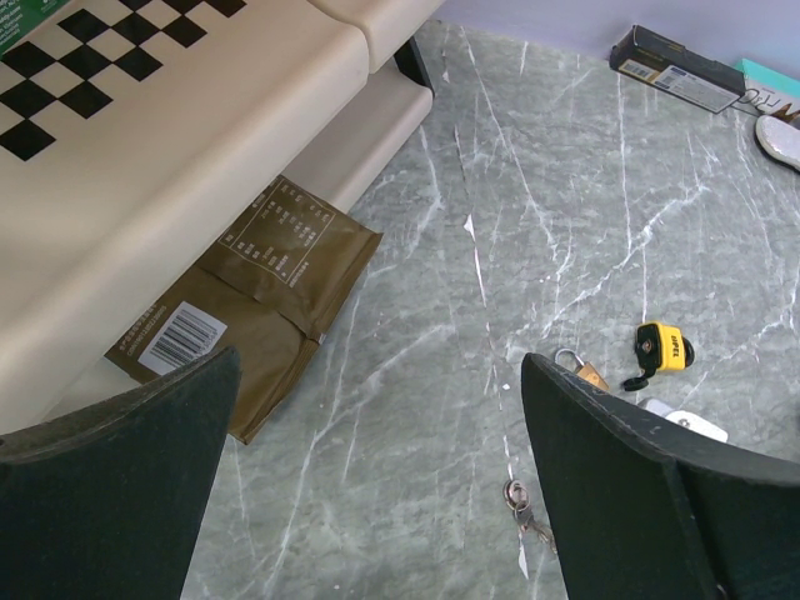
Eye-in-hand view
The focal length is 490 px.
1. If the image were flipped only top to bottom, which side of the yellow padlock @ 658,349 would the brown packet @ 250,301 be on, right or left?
left
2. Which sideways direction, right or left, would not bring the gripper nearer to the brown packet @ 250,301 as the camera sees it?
right
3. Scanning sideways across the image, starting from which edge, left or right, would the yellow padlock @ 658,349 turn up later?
left
